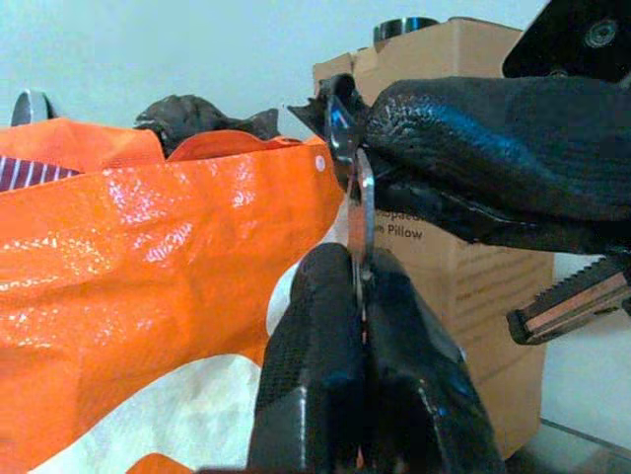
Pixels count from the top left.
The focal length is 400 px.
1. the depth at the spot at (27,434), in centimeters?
Somewhere near 20.5 centimeters.
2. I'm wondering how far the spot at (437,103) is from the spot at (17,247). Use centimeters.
My estimate is 22.3 centimeters.
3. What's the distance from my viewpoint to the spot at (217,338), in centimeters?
Estimated at 25.5 centimeters.
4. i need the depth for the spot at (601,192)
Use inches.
Approximately 2.6 inches.
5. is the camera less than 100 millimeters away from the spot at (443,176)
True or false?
True.
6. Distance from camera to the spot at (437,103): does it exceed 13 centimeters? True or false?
False.
